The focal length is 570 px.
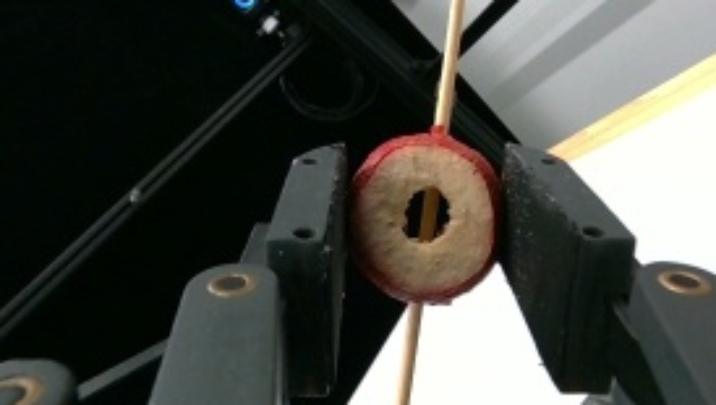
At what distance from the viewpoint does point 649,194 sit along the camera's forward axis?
1.103ft

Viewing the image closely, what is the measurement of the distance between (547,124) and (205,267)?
3.523 ft

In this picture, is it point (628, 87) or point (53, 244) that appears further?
point (628, 87)

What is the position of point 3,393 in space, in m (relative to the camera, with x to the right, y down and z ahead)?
(-0.034, 0.019, 0.058)

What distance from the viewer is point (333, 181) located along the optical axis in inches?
3.65

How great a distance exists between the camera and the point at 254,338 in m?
0.062

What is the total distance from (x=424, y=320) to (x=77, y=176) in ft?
2.937

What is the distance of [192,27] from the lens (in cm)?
132.8

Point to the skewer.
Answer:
[453, 9]

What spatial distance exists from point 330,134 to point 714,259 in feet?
3.919

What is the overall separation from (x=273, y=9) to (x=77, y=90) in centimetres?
50.3

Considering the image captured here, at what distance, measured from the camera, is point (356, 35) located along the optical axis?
1.356 meters

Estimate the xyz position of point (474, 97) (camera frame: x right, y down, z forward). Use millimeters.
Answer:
(316, -284, 1510)

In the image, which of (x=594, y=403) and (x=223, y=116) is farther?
(x=223, y=116)

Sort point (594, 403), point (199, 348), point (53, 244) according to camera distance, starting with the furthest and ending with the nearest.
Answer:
point (53, 244)
point (594, 403)
point (199, 348)

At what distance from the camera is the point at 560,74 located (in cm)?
155.5

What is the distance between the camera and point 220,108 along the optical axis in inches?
50.73

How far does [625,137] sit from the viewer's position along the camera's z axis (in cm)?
42.4
